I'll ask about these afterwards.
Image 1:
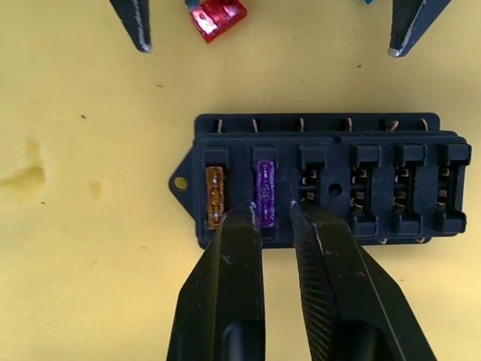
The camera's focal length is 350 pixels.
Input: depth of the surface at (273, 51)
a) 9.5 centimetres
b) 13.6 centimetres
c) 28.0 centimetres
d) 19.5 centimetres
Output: b)
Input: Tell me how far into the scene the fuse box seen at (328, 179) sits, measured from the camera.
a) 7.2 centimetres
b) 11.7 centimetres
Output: b)
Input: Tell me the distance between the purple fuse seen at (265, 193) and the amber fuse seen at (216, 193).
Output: 1.6 centimetres
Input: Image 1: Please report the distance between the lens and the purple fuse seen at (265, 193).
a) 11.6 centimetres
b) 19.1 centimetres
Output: a)
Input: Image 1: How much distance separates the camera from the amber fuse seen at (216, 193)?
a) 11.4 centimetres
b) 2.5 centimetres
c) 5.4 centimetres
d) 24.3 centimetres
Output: a)
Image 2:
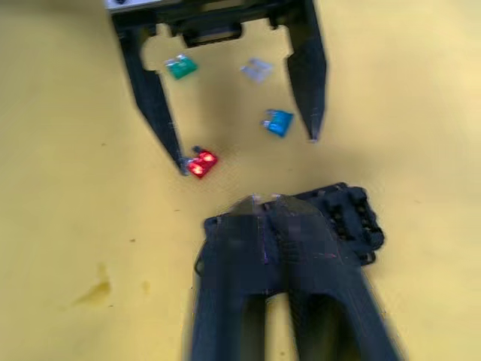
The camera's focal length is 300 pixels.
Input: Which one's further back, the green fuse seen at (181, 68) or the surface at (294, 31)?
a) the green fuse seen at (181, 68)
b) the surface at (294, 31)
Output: a)
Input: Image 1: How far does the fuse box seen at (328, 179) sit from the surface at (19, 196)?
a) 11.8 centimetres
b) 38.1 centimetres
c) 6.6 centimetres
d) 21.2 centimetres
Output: a)
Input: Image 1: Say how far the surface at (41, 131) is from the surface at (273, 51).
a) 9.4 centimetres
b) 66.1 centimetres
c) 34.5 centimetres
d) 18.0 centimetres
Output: a)
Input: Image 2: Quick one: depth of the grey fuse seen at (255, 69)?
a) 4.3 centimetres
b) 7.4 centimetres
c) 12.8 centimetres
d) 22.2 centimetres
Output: d)
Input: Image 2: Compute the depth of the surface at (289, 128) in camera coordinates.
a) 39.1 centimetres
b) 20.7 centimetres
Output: b)
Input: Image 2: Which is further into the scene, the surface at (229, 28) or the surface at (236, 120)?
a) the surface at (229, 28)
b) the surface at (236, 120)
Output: b)
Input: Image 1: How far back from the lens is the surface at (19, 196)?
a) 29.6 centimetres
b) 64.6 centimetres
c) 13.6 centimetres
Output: c)
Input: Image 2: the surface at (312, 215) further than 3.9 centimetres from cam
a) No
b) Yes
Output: b)
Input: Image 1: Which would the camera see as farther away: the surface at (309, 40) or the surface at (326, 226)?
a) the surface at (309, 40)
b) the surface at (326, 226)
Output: a)
